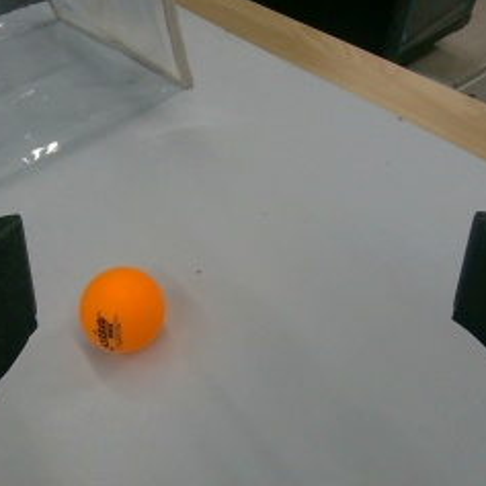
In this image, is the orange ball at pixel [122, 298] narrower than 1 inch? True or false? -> false
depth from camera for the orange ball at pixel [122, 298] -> roughly 196 millimeters
